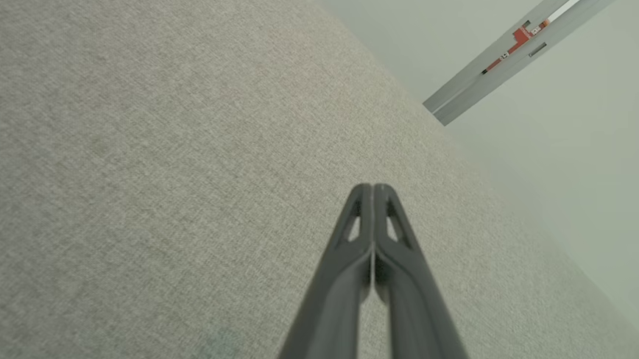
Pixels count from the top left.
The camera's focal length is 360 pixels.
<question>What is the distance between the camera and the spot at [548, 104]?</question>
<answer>Roughly 68cm from the viewpoint.</answer>
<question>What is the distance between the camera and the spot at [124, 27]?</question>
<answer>Roughly 21cm from the viewpoint.</answer>
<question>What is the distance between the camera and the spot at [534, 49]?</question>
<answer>Roughly 63cm from the viewpoint.</answer>
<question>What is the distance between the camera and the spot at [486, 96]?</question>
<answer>Roughly 72cm from the viewpoint.</answer>
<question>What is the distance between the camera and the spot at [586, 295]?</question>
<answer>Roughly 42cm from the viewpoint.</answer>
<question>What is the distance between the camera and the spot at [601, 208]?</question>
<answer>Roughly 77cm from the viewpoint.</answer>
